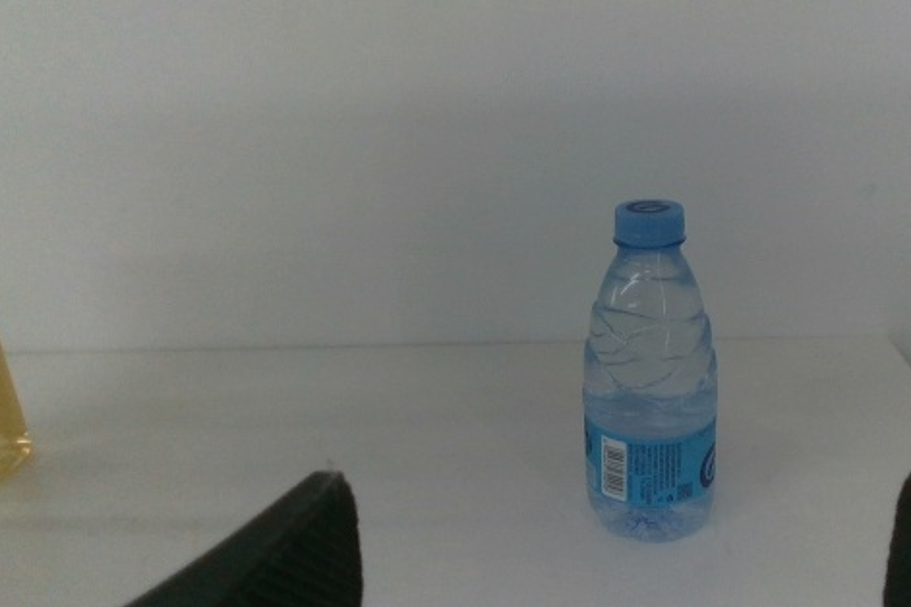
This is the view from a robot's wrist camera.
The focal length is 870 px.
(1) Should the TCP slide left or right to align with the bottle near (648,356)? Format: JSON
Solution: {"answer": "right"}
(2) Distance the end effector must still advance to come level with the bottle near (648,356) (centimetres)? Format: JSON
Solution: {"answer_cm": 26.1}
